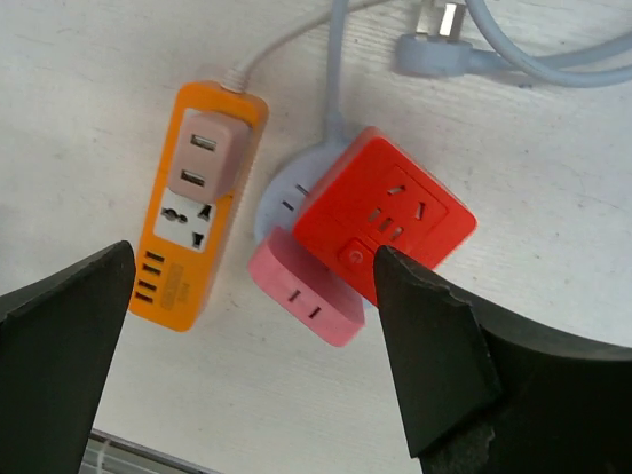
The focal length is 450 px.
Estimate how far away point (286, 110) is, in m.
0.275
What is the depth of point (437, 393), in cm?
9.4
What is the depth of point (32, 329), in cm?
8.8
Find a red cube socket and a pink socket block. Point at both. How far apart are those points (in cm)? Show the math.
Red cube socket: at (377, 199), depth ≈ 19.2 cm
Pink socket block: at (283, 267), depth ≈ 21.1 cm
Offset in the image plane ≈ 5.1 cm
Depth offset = 21.1 − 19.2 = 1.9 cm
Distance = √(offset in the image plane² + depth offset²) = √(5.1² + 1.9²) = 5.4 cm
